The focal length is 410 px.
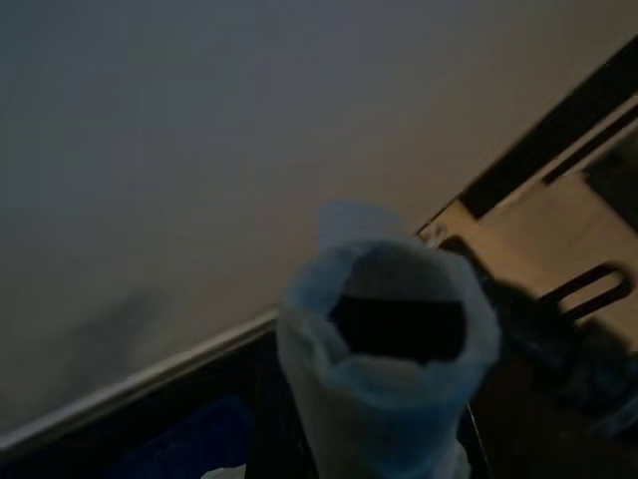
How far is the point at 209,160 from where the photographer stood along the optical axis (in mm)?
259

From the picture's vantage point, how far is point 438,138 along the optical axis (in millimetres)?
476

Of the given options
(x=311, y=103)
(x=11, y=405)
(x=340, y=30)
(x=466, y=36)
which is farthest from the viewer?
(x=11, y=405)

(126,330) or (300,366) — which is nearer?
(300,366)

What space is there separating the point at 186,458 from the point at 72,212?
0.58 meters

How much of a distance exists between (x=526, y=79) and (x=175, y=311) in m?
0.49

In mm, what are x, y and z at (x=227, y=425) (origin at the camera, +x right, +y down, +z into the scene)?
(-169, 331, 717)

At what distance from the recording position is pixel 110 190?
22.6 cm

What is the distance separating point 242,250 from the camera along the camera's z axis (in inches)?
15.84

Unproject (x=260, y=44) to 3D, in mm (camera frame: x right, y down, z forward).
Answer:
(-31, -99, 205)

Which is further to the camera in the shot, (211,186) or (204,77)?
(211,186)

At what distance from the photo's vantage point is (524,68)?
1.487ft

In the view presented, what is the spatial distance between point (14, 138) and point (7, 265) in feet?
0.31

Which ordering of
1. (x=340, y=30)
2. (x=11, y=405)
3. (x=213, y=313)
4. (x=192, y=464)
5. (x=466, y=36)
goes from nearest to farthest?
1. (x=340, y=30)
2. (x=466, y=36)
3. (x=11, y=405)
4. (x=213, y=313)
5. (x=192, y=464)

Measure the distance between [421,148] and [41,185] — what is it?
14.86 inches

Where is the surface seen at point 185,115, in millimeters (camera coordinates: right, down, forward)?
(-73, -66, 214)

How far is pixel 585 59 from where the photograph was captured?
22.08 inches

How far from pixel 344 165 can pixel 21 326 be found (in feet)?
0.93

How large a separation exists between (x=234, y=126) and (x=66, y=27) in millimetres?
107

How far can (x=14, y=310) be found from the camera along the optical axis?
0.865 feet

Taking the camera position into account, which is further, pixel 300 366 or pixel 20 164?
pixel 20 164

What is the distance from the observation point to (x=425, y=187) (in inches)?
24.06

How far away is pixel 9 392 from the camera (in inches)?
13.90
